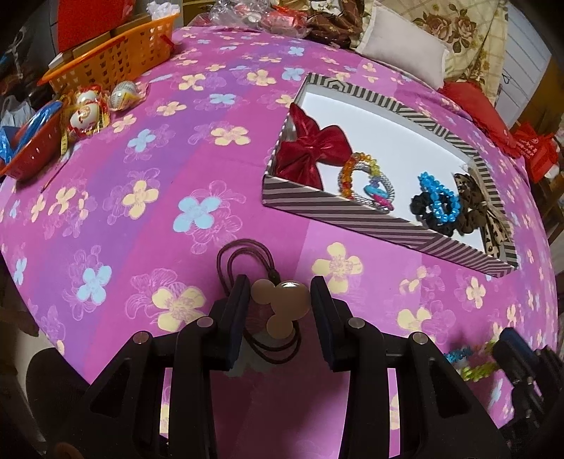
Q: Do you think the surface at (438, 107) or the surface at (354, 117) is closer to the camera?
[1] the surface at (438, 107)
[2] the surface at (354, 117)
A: 2
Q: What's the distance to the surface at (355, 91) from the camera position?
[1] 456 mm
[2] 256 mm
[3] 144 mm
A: 2
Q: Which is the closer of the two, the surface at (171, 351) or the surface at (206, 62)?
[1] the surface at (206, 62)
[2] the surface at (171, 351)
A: 2
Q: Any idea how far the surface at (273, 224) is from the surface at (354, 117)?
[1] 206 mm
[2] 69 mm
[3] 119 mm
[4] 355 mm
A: 1
